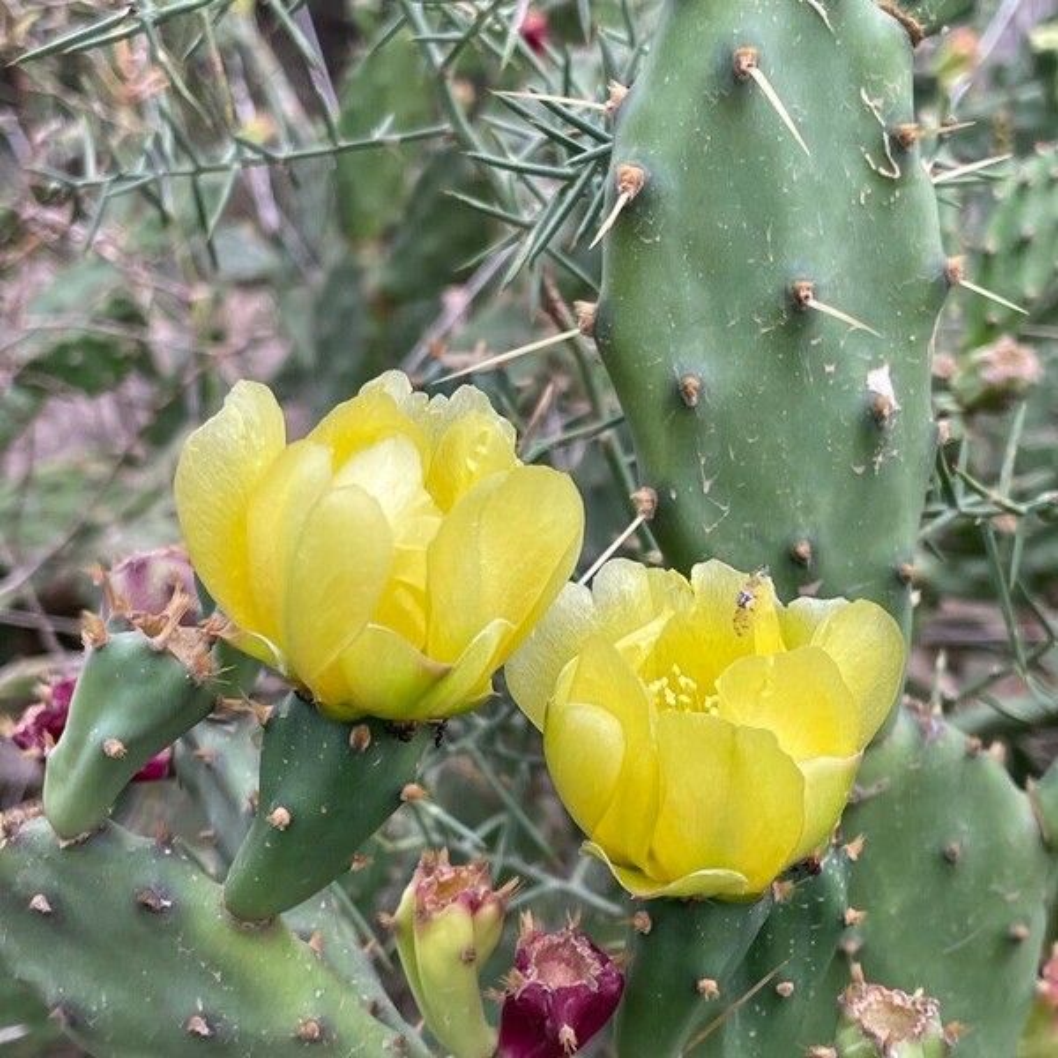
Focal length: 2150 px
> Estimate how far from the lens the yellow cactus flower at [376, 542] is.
About 31.0 centimetres
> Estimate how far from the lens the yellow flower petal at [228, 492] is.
About 32.7 centimetres
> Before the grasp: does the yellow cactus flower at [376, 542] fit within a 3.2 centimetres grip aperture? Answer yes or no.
No
